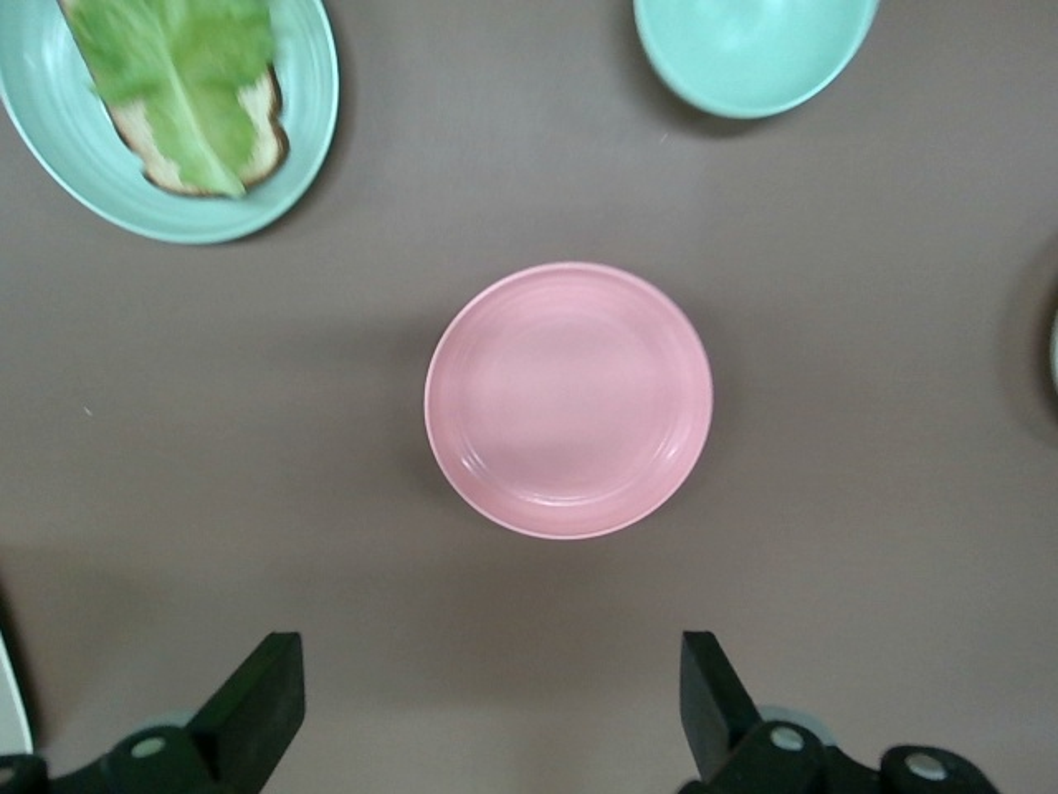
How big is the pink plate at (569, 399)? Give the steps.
True span ≈ 19.9 cm
Edges: (424, 401), (713, 401)
Span in the image = 713 − 424 = 289 px
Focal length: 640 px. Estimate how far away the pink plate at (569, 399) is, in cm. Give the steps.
Depth = focal length × true span ÷ span in the image = 640 × 19.9 ÷ 289 = 44.1 cm
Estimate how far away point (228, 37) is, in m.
0.372
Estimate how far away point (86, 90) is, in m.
0.391
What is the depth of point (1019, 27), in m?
0.402
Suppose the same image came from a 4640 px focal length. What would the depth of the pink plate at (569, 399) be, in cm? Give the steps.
Depth = focal length × true span ÷ span in the image = 4640 × 19.9 ÷ 289 = 319.5 cm
